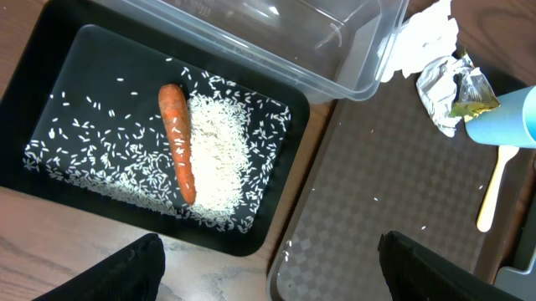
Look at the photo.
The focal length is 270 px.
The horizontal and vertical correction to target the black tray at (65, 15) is 0.198 metres to the left and 0.076 metres up.
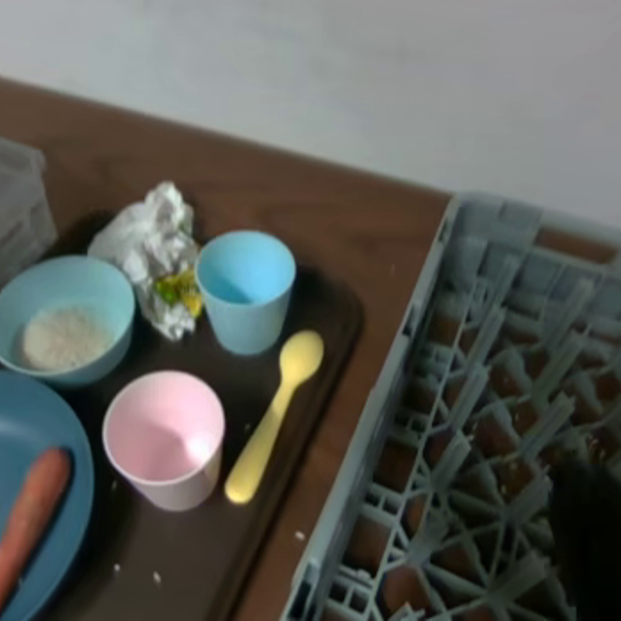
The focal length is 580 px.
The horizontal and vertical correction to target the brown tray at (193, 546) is 0.042 metres to the left and 0.250 metres down.
